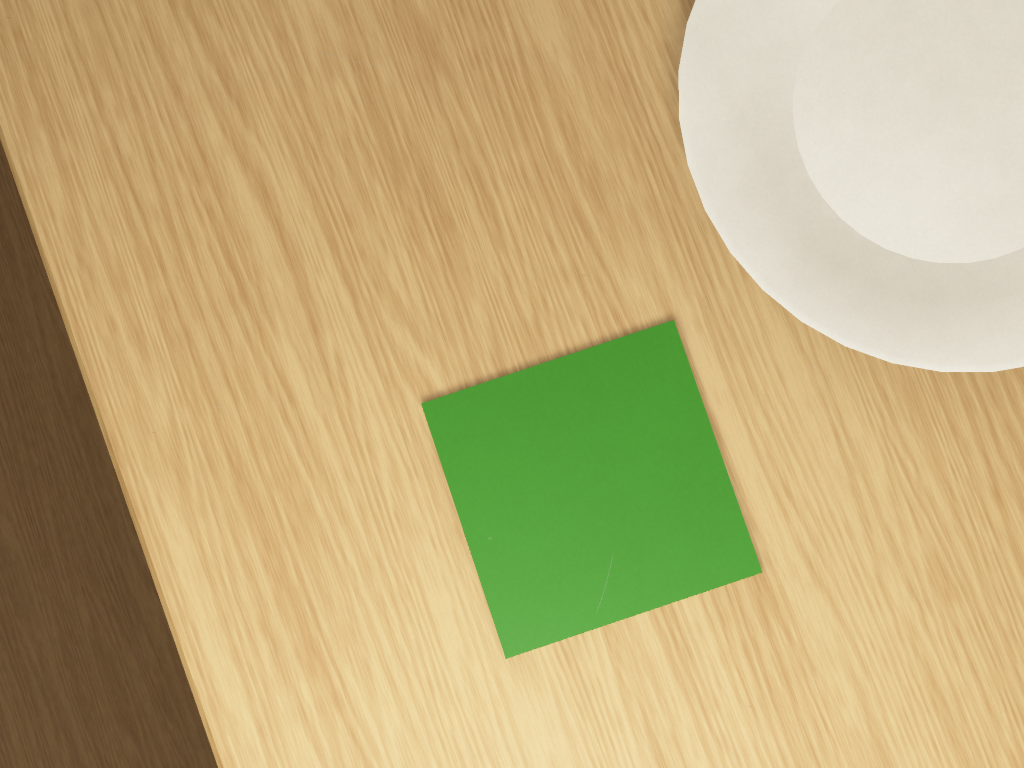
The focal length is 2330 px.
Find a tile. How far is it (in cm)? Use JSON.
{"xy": [590, 489], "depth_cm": 81.5}
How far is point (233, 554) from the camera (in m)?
0.814
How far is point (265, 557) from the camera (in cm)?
81.4
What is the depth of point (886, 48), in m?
0.837
